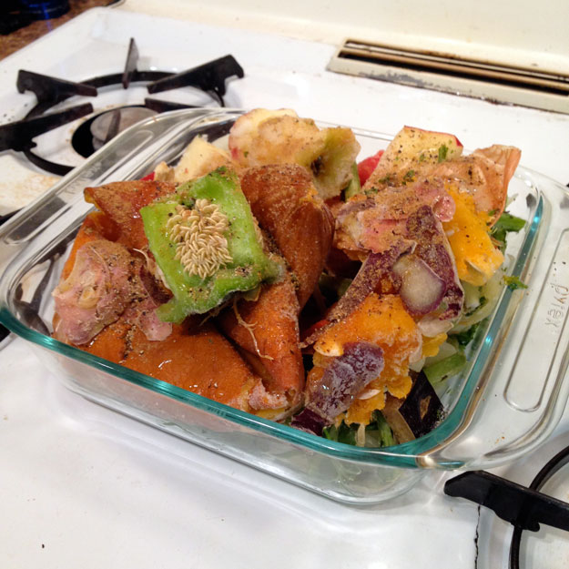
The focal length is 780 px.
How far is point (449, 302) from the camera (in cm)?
43.3
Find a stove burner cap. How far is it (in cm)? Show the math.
Position in the image: (116, 123)
Opposite edges: (92, 134), (148, 108)
Apparent size = √((148 − 92)² + (134 − 108)²) = 62 px
Real size ≈ 5.4 cm
Depth = focal length × real size ÷ apparent size = 780 × 5.4 ÷ 62 = 67.9 cm
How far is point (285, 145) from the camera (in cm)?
52.0
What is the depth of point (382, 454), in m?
0.408
